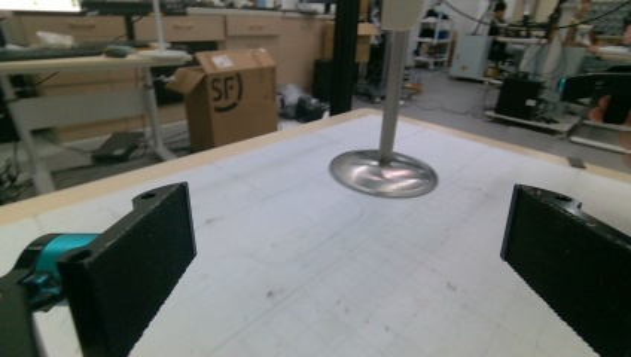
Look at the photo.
Camera-to-spot at [496, 274] range in mm? Digits only.
Answer: 278
Camera-to-spot at [63, 204] range in mm? Digits only.
Answer: 343
Camera-to-spot at [558, 26] range in mm? Digits only.
Answer: 2998
Camera-to-spot at [293, 29] range in mm? Digits only.
Answer: 3142
Camera-to-spot at [271, 91] range in mm? Digits only.
Answer: 2111
Camera-to-spot at [429, 320] range in mm? Digits only.
Answer: 232
